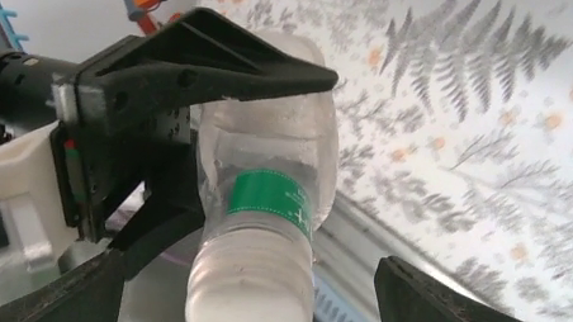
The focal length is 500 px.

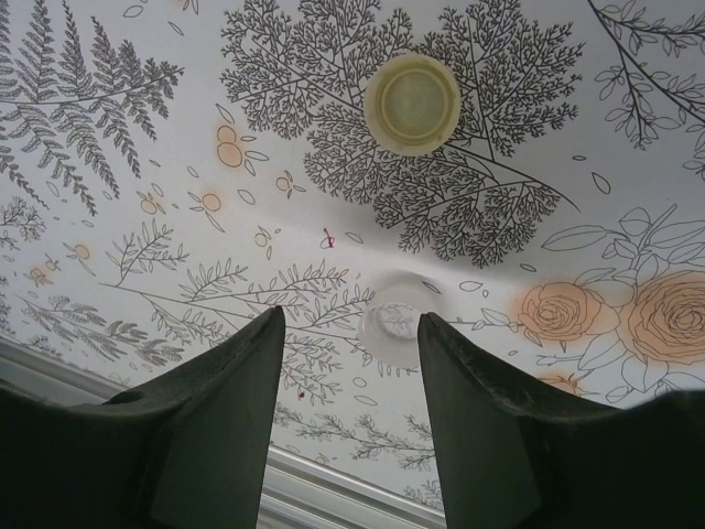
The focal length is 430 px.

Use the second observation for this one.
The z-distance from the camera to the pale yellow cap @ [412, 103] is 14.3 cm.
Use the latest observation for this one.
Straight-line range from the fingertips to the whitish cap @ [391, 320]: 4.1 cm.
